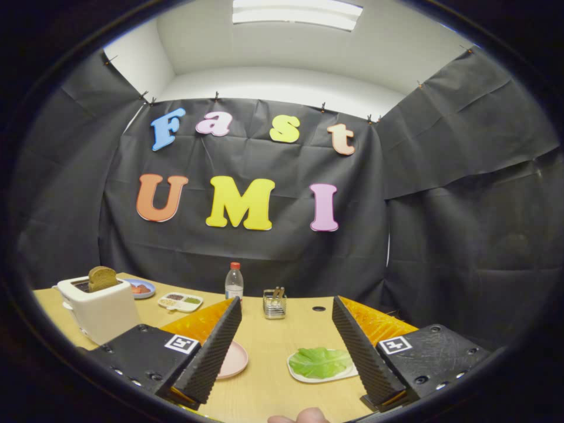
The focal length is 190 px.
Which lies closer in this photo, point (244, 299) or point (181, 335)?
point (181, 335)

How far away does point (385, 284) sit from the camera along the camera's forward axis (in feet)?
3.129

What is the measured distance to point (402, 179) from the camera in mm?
927

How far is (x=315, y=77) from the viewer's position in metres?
1.399

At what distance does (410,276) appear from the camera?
0.763 m

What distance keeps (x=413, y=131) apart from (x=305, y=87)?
3.581 ft

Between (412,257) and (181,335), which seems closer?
(181,335)

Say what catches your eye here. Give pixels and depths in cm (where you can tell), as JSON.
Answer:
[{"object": "blue plate", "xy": [141, 287]}, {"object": "white toaster", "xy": [100, 315]}, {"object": "clear plastic bottle", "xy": [233, 280]}, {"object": "small wire holder", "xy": [275, 304]}, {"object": "small white divided dish", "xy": [181, 302], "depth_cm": 54.4}, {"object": "pink plate", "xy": [235, 359]}]

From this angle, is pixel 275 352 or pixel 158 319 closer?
pixel 275 352

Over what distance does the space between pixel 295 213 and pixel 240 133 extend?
65.4cm

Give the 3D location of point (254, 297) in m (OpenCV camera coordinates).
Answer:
(-0.123, 0.422, 0.729)

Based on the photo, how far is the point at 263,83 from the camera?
1309 millimetres

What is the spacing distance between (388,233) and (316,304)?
68.7cm

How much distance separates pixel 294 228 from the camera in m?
1.007

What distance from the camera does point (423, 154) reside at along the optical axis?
74.5 cm

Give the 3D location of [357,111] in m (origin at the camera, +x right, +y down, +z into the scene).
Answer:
(0.595, -0.943, 1.241)

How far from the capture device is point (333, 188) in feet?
3.534

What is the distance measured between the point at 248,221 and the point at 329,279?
59.2 cm
